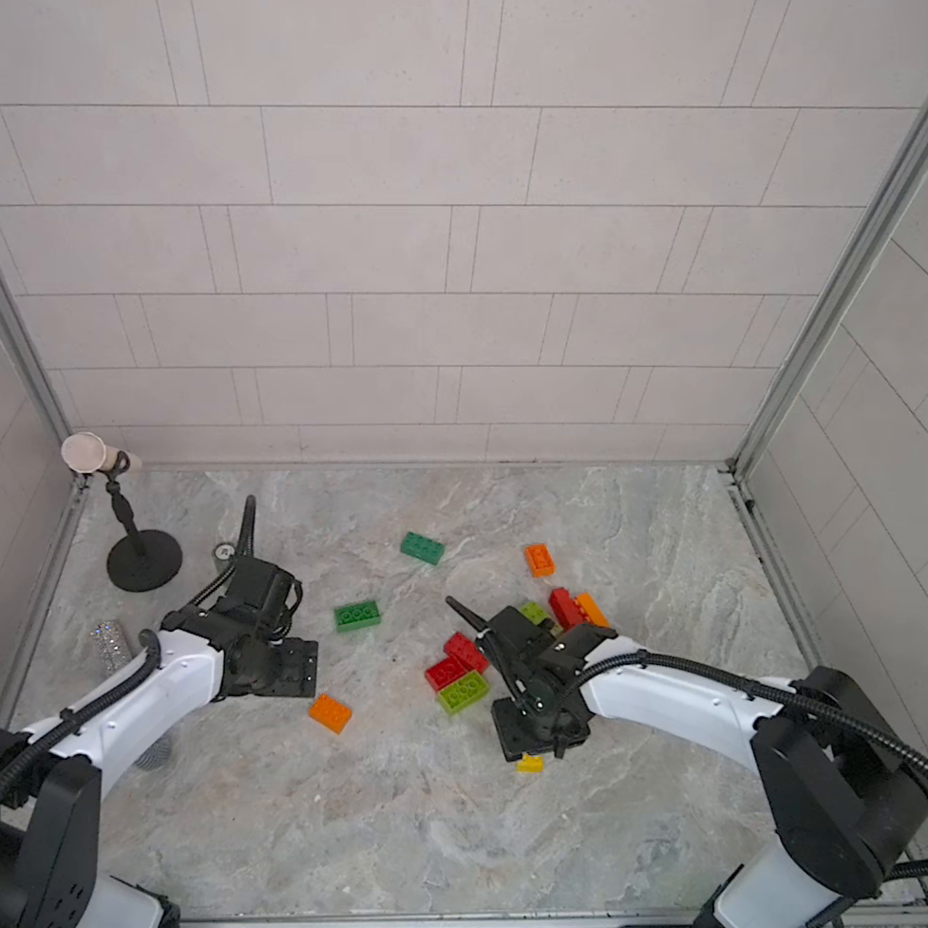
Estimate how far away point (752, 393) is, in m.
1.132
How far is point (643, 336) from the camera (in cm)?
106.0
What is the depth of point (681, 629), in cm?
100.8
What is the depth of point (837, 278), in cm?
96.2
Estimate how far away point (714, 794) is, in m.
0.857
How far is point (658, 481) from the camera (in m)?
1.197
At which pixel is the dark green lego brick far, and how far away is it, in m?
(416, 545), 1.082 m
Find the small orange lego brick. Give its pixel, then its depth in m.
(540, 563), 1.058 m
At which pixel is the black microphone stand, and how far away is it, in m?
(140, 561), 1.057 m
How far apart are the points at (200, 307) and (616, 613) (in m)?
0.752
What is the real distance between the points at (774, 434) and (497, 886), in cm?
84.8
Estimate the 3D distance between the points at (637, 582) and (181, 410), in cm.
77.6
